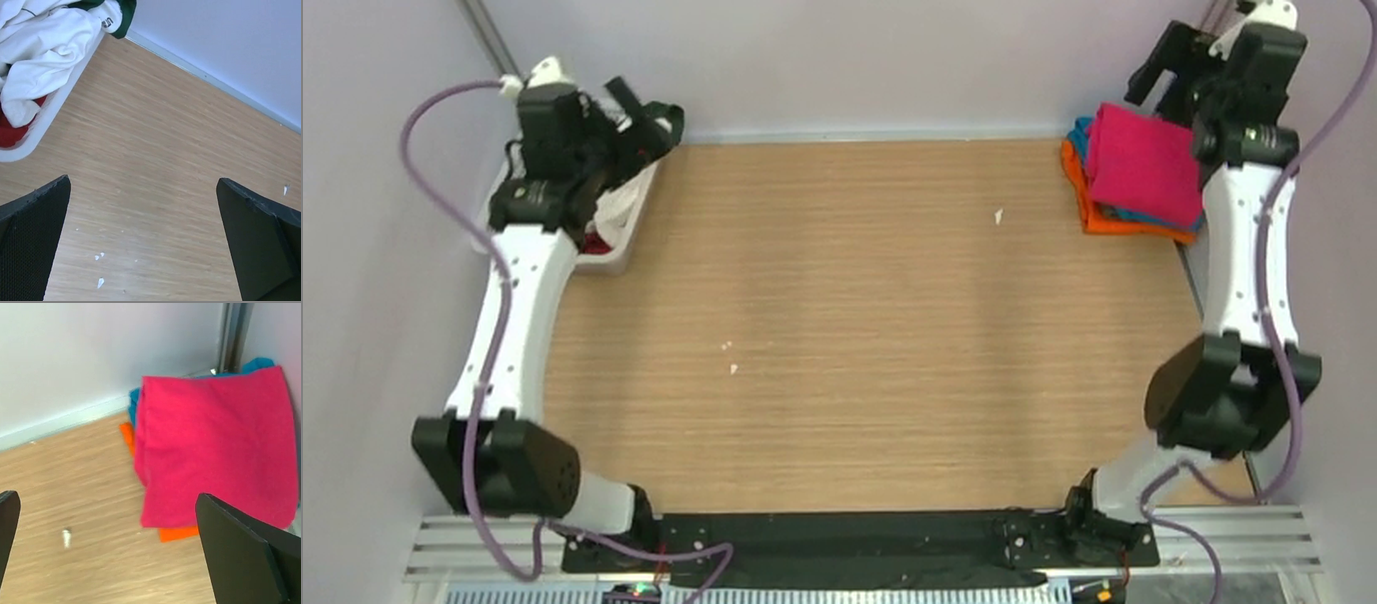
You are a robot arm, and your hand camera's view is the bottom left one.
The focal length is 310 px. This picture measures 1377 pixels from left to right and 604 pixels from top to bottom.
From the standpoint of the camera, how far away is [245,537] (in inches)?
3.93

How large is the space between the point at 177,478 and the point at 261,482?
104mm

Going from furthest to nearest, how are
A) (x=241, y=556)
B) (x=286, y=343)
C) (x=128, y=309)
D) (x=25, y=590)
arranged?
(x=25, y=590) → (x=128, y=309) → (x=286, y=343) → (x=241, y=556)

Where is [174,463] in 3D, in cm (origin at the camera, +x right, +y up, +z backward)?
(2.9, -1.2, -40.4)

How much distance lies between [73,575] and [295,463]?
348 mm

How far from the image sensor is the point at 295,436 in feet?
1.343

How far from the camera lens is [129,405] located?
0.512m

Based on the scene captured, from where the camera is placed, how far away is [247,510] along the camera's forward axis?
39.2 cm

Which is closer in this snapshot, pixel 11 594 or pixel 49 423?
pixel 11 594

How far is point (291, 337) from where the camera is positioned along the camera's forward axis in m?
0.362

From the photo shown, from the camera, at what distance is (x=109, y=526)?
1.580 ft

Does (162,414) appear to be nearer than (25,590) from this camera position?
Yes

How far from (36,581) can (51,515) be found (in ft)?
0.345

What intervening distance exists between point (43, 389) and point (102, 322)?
155 mm

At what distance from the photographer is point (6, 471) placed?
53.9 centimetres

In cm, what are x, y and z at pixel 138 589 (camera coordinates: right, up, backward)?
(-1.7, -19.7, -44.3)

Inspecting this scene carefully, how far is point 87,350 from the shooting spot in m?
0.445

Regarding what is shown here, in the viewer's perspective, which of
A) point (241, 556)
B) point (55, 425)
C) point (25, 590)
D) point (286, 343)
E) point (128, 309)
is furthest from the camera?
point (55, 425)

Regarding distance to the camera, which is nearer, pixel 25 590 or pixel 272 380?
pixel 272 380

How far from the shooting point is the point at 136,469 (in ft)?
1.415

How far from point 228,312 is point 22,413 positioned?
1.205ft

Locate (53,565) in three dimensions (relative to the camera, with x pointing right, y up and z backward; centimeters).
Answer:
(-15.3, -17.8, -46.8)

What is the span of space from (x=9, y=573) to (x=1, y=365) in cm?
32.6
